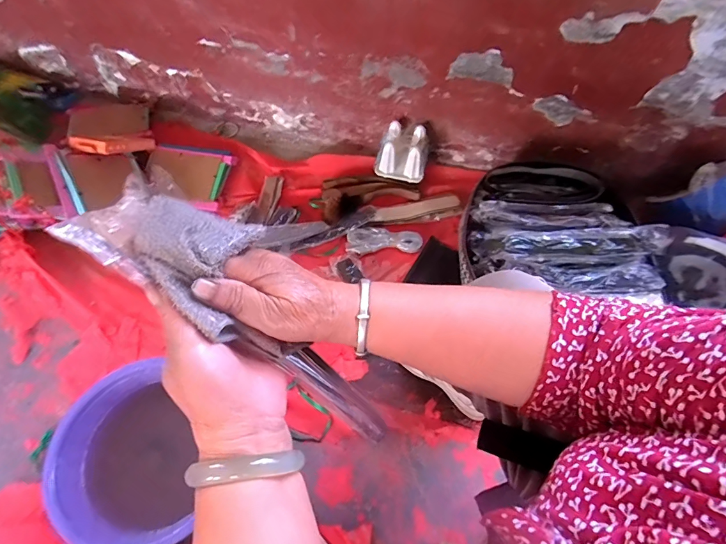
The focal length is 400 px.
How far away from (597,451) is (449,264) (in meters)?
0.74

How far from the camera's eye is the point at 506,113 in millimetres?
931

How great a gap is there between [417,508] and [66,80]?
1433 mm

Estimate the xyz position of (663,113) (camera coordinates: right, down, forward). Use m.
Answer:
(0.636, -0.336, 0.851)

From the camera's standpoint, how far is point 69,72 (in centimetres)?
113.8

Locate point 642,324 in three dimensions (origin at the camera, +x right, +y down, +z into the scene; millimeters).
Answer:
(189, 36, 273)

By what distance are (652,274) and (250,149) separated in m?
0.96

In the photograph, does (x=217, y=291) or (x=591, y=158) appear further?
(x=591, y=158)

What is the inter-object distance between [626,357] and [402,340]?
0.489 feet

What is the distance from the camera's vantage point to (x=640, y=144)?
92.1 centimetres

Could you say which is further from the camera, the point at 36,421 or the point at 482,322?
the point at 36,421

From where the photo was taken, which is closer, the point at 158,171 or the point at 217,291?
the point at 217,291

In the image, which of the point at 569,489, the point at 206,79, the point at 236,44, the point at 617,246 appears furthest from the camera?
the point at 206,79

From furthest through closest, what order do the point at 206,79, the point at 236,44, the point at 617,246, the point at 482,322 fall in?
the point at 206,79 → the point at 236,44 → the point at 617,246 → the point at 482,322

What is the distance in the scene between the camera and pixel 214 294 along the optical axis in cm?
26.2

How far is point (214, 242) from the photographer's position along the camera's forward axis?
0.870 ft

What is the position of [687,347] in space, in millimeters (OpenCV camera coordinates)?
(190, 44, 235)

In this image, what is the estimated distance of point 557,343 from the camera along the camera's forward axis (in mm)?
298

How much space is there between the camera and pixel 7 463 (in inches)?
28.57

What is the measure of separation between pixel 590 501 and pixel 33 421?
0.95 m

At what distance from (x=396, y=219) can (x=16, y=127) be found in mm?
989

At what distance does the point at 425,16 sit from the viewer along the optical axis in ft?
2.65

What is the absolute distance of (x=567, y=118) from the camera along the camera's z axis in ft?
3.00
